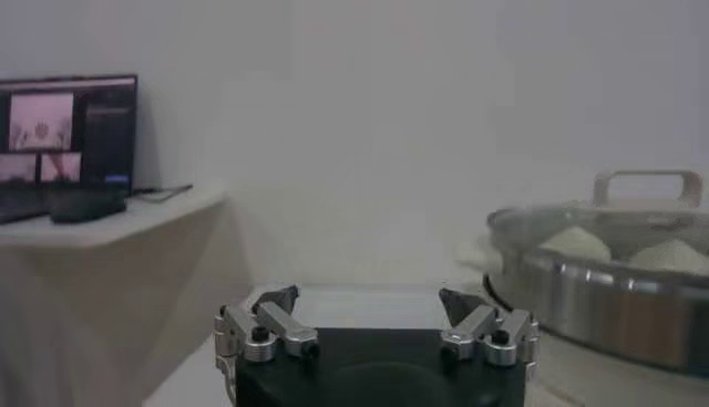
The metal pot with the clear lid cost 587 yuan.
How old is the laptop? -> Can't tell from the photo.
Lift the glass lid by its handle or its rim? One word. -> Handle
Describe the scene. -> A dark gripper with two metal-jointed fingers is at the bottom of the view, in front of a plain pale wall. On the right is a round metal pot with a clear lid and pale, rounded items inside. On the left, an open laptop sits on a white surface with a dark cable beside it.
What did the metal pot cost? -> 587 yuan
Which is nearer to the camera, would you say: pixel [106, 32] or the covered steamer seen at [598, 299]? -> the covered steamer seen at [598, 299]
